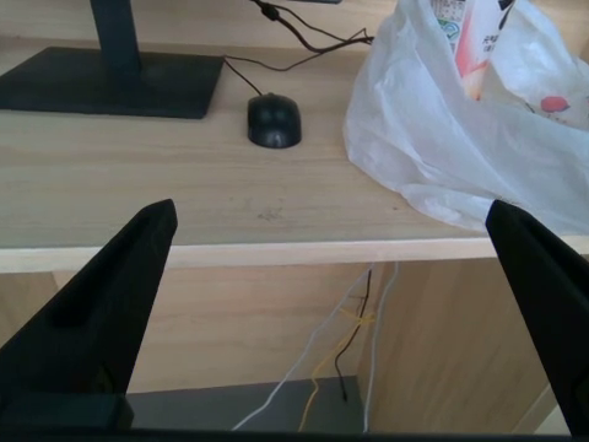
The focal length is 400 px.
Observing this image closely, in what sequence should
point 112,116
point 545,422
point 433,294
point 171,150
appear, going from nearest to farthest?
point 171,150 < point 112,116 < point 545,422 < point 433,294

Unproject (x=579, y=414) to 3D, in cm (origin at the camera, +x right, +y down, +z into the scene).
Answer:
(6.1, 4.2, 8.3)

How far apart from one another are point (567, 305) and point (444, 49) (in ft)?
0.829

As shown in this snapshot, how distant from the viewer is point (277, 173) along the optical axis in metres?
0.330

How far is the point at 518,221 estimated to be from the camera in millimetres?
115

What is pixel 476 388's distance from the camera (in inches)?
23.24

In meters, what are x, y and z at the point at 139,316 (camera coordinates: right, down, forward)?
(-0.039, 0.024, 0.101)

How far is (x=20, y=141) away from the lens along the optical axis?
0.345 metres

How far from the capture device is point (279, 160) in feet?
1.150

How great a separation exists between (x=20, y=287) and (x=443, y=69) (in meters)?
0.800

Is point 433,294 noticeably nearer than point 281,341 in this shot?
Yes

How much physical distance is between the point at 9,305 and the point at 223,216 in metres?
0.651

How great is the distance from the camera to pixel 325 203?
0.979 ft

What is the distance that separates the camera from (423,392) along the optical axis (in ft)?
2.479

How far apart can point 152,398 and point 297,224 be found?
3.504 feet

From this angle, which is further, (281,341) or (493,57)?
(281,341)

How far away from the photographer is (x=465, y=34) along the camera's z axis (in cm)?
31.3

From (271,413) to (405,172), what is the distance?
3.226ft

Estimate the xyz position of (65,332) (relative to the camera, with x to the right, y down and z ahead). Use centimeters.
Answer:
(-4.4, 2.2, 7.8)

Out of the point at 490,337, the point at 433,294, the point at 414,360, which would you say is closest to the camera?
the point at 490,337

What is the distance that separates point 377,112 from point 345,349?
891 mm

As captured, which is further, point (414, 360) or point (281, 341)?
point (281, 341)

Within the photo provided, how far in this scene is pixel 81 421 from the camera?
0.061 metres
